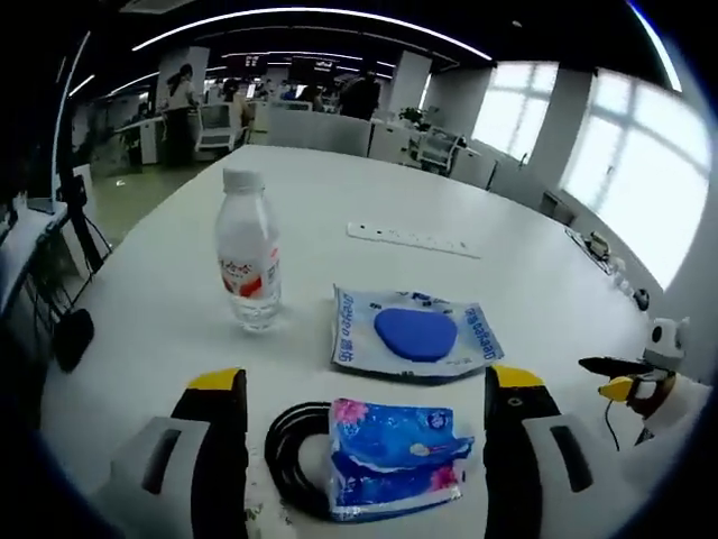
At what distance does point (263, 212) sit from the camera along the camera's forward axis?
0.17 meters

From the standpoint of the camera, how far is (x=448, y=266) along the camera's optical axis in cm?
41.6

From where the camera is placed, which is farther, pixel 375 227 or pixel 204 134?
pixel 204 134

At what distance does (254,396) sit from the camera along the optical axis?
182 millimetres

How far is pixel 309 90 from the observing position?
2181mm

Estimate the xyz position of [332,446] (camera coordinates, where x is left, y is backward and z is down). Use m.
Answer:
(0.022, -0.125, 0.120)

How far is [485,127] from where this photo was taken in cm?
321.0

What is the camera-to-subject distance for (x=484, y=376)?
0.25m

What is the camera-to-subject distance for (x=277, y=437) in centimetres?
15.2

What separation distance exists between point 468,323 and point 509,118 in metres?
3.88

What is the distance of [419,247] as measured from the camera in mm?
447

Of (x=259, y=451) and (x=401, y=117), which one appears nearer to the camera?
(x=259, y=451)

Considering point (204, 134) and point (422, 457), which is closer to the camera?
point (422, 457)

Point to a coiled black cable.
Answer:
(290, 460)

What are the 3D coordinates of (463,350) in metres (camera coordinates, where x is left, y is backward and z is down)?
(-0.123, -0.267, 0.104)

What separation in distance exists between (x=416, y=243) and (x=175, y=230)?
18.28 inches

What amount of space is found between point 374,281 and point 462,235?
31.0cm

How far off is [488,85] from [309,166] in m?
4.47
